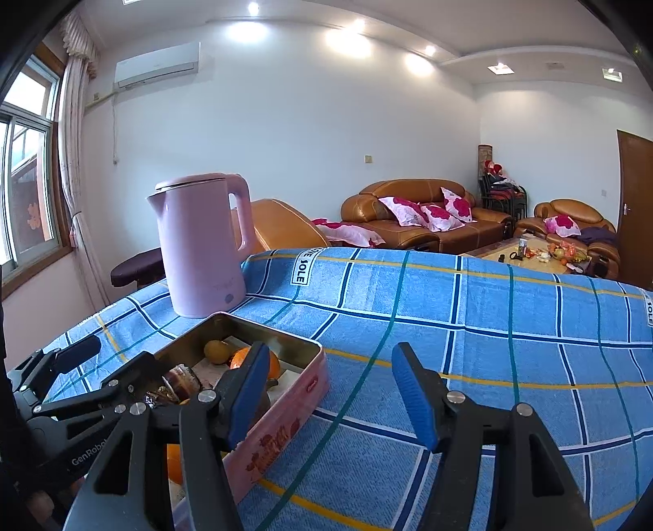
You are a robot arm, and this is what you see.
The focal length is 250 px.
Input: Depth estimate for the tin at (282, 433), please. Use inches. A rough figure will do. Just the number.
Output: 6
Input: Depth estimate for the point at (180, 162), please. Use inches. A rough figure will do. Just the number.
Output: 65
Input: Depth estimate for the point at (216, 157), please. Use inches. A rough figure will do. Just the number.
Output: 70
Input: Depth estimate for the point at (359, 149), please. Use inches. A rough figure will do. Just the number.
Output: 93
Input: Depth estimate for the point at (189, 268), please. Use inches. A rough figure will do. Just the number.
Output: 13
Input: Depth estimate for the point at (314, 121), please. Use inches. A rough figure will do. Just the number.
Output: 81
